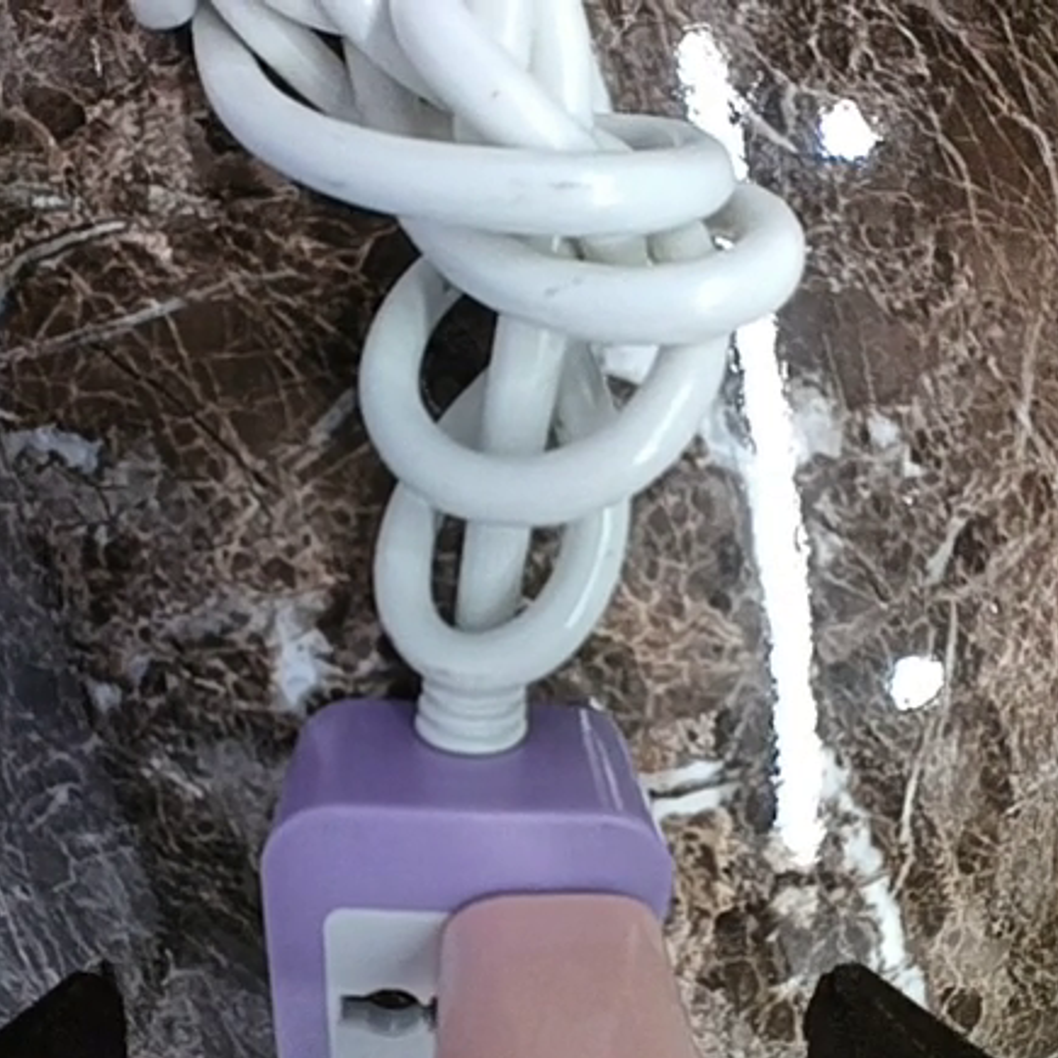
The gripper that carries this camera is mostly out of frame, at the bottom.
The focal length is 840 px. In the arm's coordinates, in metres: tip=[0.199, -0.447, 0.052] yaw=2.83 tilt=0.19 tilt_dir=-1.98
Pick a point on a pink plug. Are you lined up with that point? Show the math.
Pink plug: pixel (563, 1047)
Spot straight below the gripper: (470, 880)
Error right in the picture ~ 0.007 m
Error up in the picture ~ 0.018 m (measured parallel to the ground, though from here the point appears below the landing spot)
Picture right, in the arm's axes = (cos(yaw), sin(yaw)) = (cos(2.83), sin(2.83)) = (-0.952, 0.307)
Picture up, in the arm's axes = (-sin(yaw), cos(yaw)) = (-0.307, -0.952)
Move = error right * picture right + error up * picture up = 0.007 * (-0.952, 0.307) + 0.018 * (-0.307, -0.952) = (-0.012, -0.015) m
New position = tip + move = (0.199, -0.447) + (-0.012, -0.015) = (0.187, -0.462) m
Length of the move = sqrt((-0.012)**2 + (-0.015)**2) = 0.019 m
Lined up (within 0.02 m)? 0.019 < 0.02, so yes
